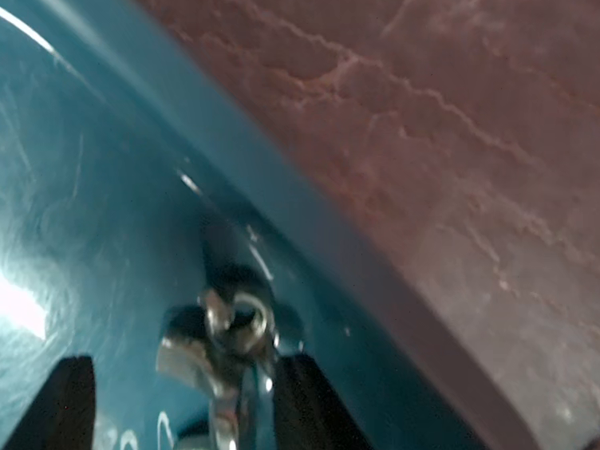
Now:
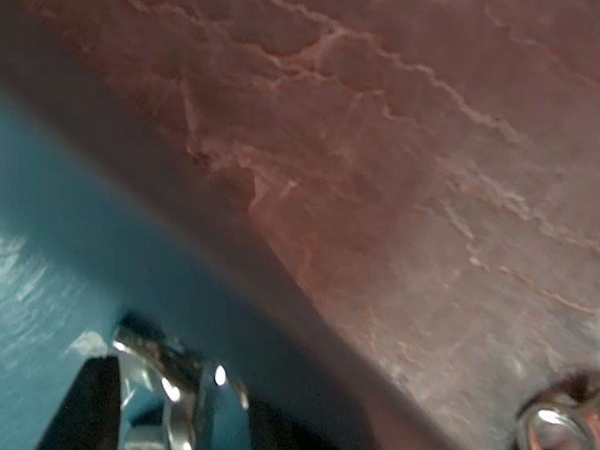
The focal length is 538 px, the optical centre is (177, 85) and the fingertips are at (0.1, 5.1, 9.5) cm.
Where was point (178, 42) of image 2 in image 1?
[217, 67]
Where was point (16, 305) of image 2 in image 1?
[79, 301]
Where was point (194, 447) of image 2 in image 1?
out of view
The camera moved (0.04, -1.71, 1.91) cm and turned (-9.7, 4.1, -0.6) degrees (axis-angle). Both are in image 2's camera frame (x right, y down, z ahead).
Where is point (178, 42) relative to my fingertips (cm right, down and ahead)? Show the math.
In image 1: (217, 67)
Lens distortion: small
Without the rotation = (217, 67) rotated by (9.7, -4.1, 0.6) degrees = (179, -25)
Shift in y = -25 - 42 = -67 px
Pixels from centre = -25 - 85 = -110 px
Depth = (focal length × move down - pixels from centre × move ahead) / shift = (538 × (-1.71) - (-110) × 1.91) / (-67) = (-919.98 - (-210.1)) / (-67) = -709.88 / (-67) = 10.6 cm
Right of the camera = (x - centre x) × depth / focal length = (178 - 177) × 10.6 / 538 = 0.0 cm
Down from the camera = (y - centre y) × depth / focal length = (42 - 85) × 10.6 / 538 = -0.8 cm
From the fingertips = (right, down, depth) - fingertips = (0.0, -0.8, 10.6) - (0.1, 5.1, 9.5) = (-0.1, -5.9, 1.1) cm
Is that point where the fingertips would close? no
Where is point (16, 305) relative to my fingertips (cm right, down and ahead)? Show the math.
In image 1: (79, 301)
Lens distortion: small
Without the rotation = (79, 301) rotated by (9.7, -4.1, 0.6) degrees = (43, 202)
Shift in y = 202 - 305 = -103 px
Pixels from centre = 202 - 85 = 117 px
Depth = (focal length × move down - pixels from centre × move ahead) / shift = (538 × (-1.71) - 117 × 1.91) / (-103) = (-919.98 - 223.47) / (-103) = -1143.45 / (-103) = 11.1 cm
Right of the camera ≈ -3.3 cm
Down from the camera ≈ 4.2 cm
From the fingertips = (right, down, depth) - fingertips = (-3.3, 4.2, 11.1) - (0.1, 5.1, 9.5) = (-3.4, -0.9, 1.6) cm
Is that point where the fingertips would close? no
